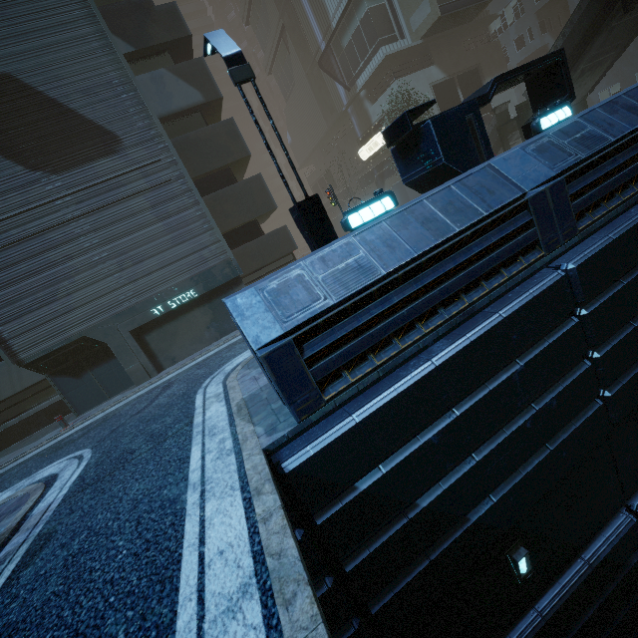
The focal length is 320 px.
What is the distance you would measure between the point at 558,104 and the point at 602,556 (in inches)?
415

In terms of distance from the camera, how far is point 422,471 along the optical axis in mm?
4914

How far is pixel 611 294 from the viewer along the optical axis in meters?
6.09

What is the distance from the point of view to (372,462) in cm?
460

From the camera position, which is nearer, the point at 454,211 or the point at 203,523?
the point at 203,523

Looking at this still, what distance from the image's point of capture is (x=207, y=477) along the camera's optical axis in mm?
4465

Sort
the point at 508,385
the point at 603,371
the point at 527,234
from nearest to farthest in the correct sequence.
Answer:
the point at 508,385, the point at 527,234, the point at 603,371

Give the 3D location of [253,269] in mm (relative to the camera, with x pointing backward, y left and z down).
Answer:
(-17672, 3617, -2734)

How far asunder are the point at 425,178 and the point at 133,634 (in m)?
10.0

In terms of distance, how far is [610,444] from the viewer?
6836 mm

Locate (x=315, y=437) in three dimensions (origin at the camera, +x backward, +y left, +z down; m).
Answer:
(-4.45, 0.05, 1.65)

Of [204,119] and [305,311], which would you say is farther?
[204,119]

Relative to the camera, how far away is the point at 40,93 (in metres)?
11.7

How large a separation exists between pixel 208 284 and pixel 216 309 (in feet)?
3.92

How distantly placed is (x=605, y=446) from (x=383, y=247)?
6513 millimetres

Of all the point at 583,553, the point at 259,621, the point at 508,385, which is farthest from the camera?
the point at 583,553

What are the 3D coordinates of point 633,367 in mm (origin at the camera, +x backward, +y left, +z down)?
(-6617, -6524, 1003)

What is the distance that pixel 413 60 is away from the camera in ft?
85.0

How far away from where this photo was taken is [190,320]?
14234 millimetres

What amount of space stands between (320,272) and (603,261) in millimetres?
5356

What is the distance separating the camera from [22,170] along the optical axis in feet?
38.3

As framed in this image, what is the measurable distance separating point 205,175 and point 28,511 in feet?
50.9

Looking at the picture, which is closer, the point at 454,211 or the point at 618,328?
the point at 454,211
